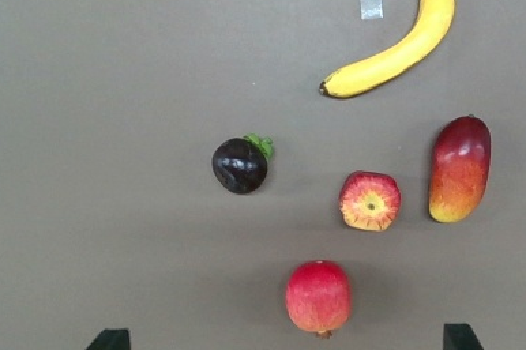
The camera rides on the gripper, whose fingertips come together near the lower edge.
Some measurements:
How does the arm need to move the fingertips, in the gripper frame, to reach the banana? Give it in mm. right by 56 mm, up by 95 mm, forward by 420 mm
